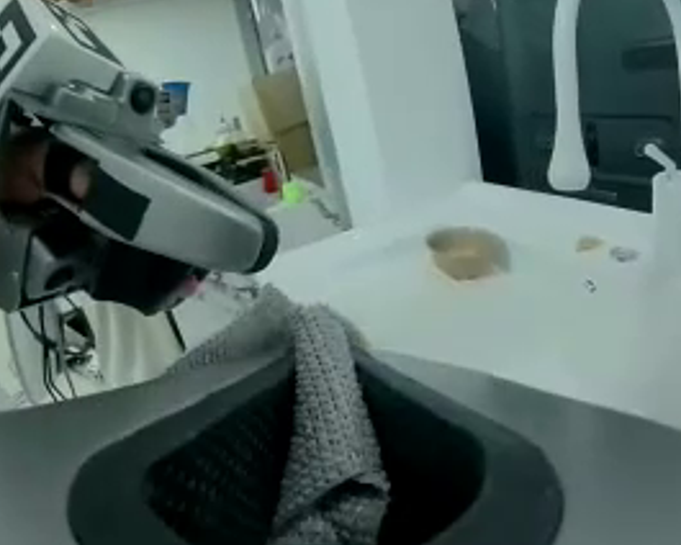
Prompt: How much more depth does point <237, 258> have than the grey knitted cloth at <304, 505>?
A) 44 mm
B) 63 mm
Response: B

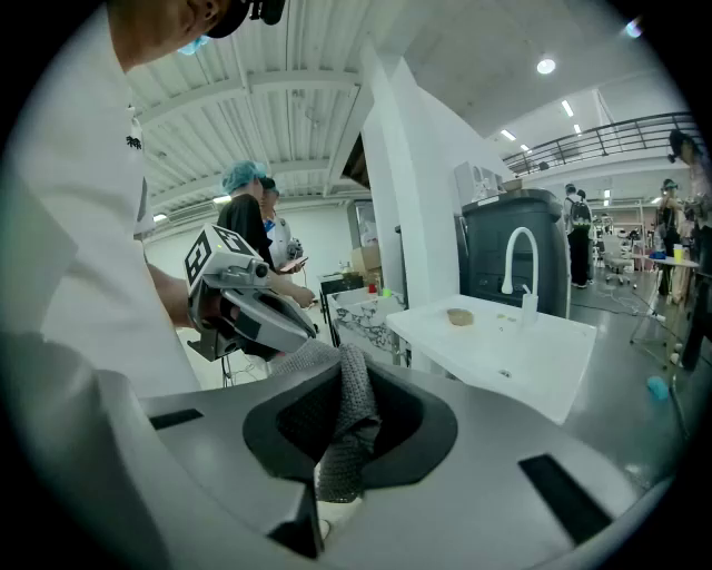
Prompt: How much more depth does point <330, 180> have than point <358, 249>?
A) 969 mm
B) 509 mm
C) 1846 mm
Response: A

